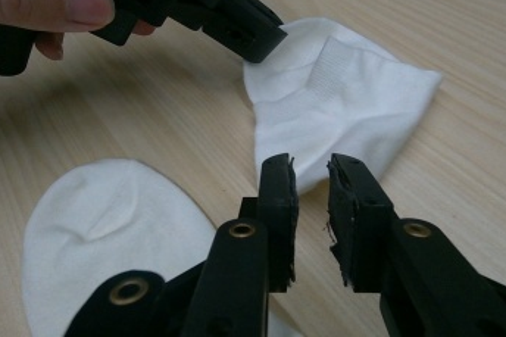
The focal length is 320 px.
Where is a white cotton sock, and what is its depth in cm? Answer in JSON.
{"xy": [340, 97], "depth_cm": 15.9}
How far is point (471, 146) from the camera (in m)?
0.158
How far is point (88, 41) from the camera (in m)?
0.218
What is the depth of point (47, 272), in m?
0.139
